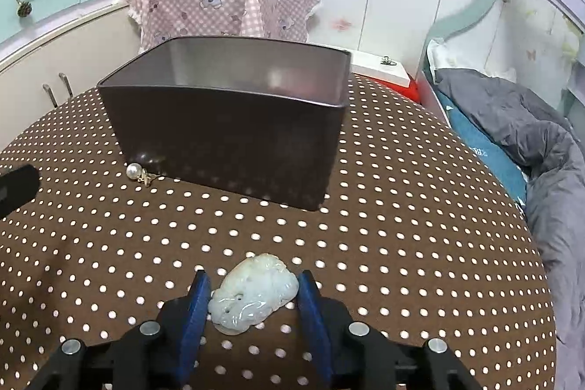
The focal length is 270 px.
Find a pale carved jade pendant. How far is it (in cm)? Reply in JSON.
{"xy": [253, 295], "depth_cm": 11.5}
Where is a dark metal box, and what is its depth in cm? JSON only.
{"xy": [227, 140], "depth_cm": 13.4}
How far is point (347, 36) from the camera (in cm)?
123.7
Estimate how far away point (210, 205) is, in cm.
15.9
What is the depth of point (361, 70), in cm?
111.8
